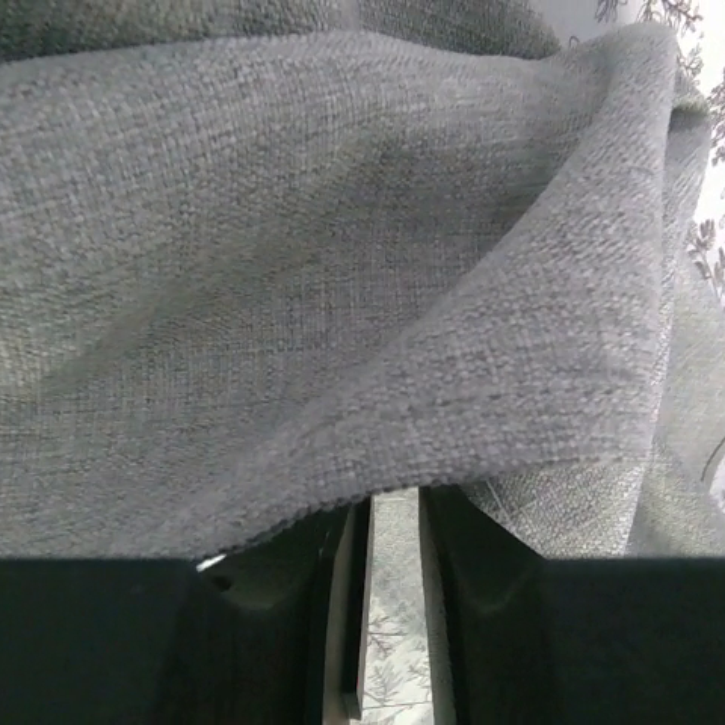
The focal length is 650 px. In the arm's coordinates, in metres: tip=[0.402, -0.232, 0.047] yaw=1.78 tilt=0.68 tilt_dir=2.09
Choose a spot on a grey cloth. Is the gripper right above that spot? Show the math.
Grey cloth: at (215, 260)
Where the gripper would land: (315, 380)
Offset right in the picture ~ -0.022 m
Offset up in the picture ~ 0.045 m
Picture right, in the arm's axes = (cos(yaw), sin(yaw)) = (cos(1.78), sin(1.78)) = (-0.208, 0.978)
Picture up, in the arm's axes = (-sin(yaw), cos(yaw)) = (-0.978, -0.208)
Move = offset right * picture right + offset up * picture up = -0.022 * (-0.208, 0.978) + 0.045 * (-0.978, -0.208) = (-0.039, -0.031) m
Goal = tip + move = (0.402, -0.232) + (-0.039, -0.031) = (0.363, -0.263) m
Length of the move = sqrt((-0.039)**2 + (-0.031)**2) = 0.050 m
Lined up (within 0.02 m)? 0.050 >= 0.02, so no
